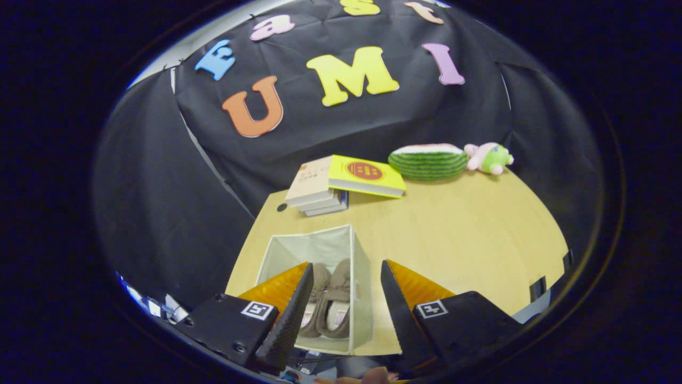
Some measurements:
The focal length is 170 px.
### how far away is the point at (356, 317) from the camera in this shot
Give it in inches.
7.6

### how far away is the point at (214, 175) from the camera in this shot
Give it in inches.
33.7

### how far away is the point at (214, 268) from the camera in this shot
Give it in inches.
28.4

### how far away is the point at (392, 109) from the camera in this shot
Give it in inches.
27.8

